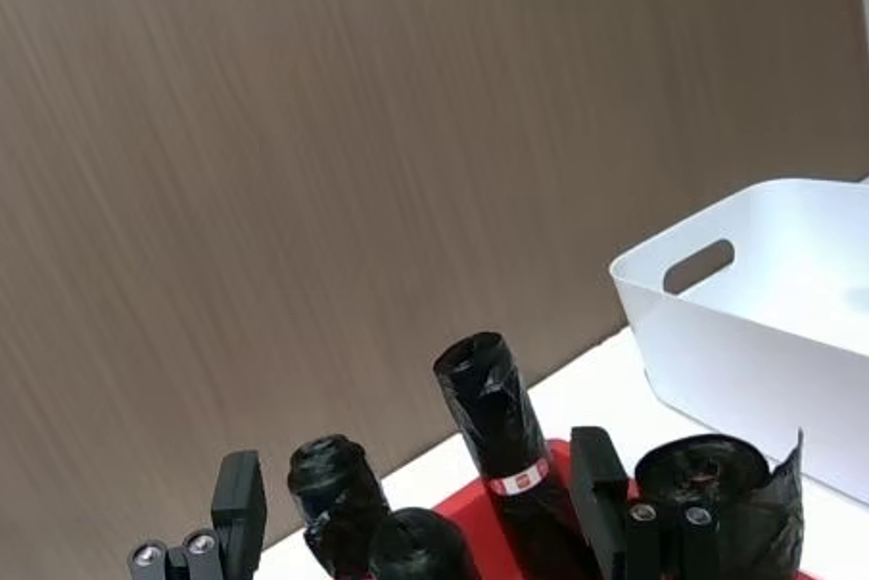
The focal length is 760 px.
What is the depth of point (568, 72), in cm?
64.6
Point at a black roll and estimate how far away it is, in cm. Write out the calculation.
Location: (478, 371)
Opposite edges: (488, 486), (550, 459)
Size in the image = sqrt((550 - 488)^2 + (486 - 459)^2) = 68 px
Actual size ≈ 3.7 cm
Depth = focal length * actual size / size in the image = 760 * 3.7 / 68 = 41.4 cm
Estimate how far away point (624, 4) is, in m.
0.660
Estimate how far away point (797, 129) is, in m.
0.775
